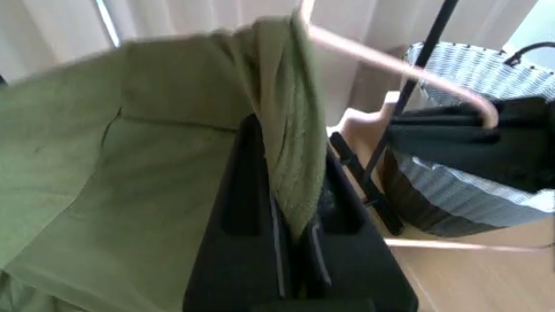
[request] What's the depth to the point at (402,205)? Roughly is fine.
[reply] 116 cm
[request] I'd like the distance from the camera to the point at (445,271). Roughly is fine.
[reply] 114 cm
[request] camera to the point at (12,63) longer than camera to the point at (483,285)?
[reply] no
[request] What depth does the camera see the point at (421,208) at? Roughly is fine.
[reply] 109 cm
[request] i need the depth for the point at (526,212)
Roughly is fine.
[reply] 93 cm
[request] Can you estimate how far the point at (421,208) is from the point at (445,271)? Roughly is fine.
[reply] 21 cm
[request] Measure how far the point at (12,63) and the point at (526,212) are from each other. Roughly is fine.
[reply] 112 cm
